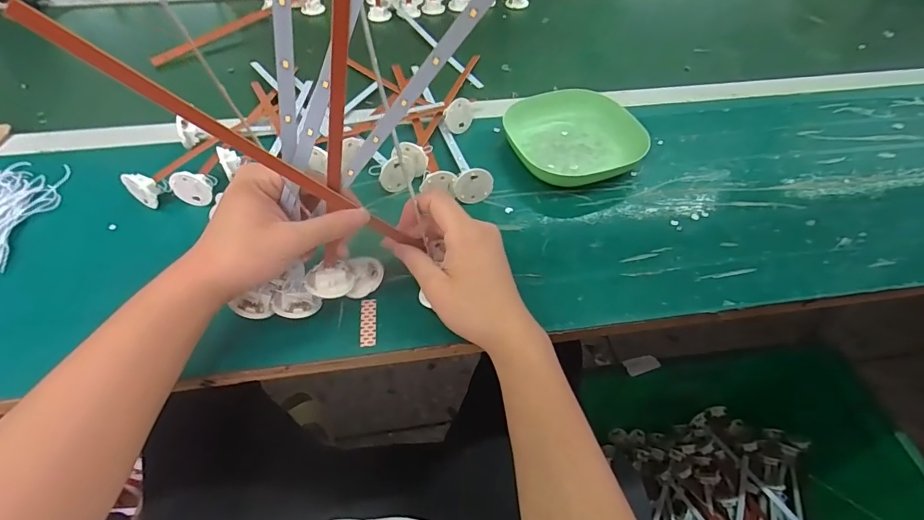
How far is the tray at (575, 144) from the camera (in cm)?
51.4
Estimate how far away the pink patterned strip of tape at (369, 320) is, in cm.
37.8
